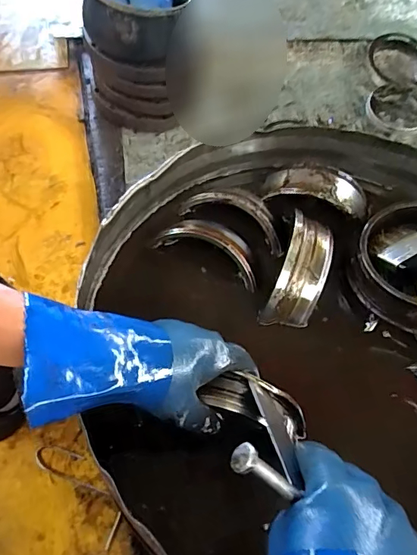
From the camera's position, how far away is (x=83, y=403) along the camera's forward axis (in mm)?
335

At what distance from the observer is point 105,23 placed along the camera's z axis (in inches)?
37.20

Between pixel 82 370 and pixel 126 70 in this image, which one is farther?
pixel 126 70

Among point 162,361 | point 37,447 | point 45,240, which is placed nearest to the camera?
point 162,361

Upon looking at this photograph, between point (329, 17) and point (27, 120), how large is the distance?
3.071 ft

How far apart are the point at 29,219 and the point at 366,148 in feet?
2.372

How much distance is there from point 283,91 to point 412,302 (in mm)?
933

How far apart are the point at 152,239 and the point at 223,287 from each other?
10.9 cm

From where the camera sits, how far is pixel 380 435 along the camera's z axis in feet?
2.150

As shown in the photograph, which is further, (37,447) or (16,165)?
(16,165)

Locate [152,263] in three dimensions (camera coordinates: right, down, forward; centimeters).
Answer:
(-7.2, -1.7, 58.1)

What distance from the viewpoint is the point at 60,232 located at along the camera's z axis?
3.340ft

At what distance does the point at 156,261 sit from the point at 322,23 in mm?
1180

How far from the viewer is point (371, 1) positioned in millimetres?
1494

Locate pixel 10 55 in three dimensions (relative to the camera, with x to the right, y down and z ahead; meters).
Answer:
(-0.541, -0.603, 1.276)

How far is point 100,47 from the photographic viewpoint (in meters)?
1.008

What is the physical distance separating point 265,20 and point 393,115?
0.493m

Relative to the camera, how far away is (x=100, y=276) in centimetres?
54.8

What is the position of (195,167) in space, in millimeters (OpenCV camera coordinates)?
(-17, -142, 613)

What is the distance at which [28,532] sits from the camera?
70.5cm

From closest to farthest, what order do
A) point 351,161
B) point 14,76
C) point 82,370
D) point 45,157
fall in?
point 82,370
point 351,161
point 45,157
point 14,76

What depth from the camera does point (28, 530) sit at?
0.706 metres
